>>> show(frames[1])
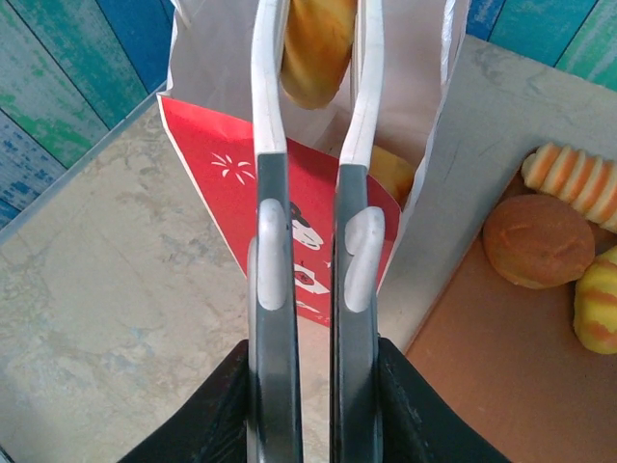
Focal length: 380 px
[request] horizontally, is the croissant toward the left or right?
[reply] right
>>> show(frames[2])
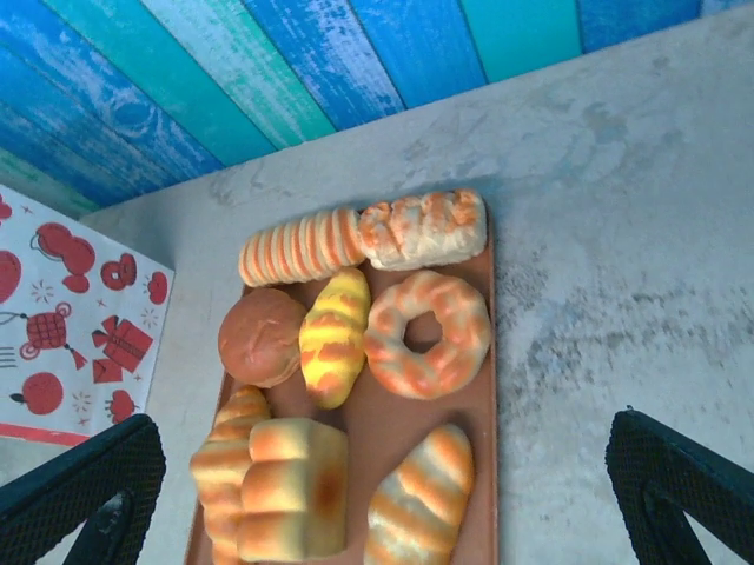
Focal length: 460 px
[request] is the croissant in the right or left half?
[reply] left
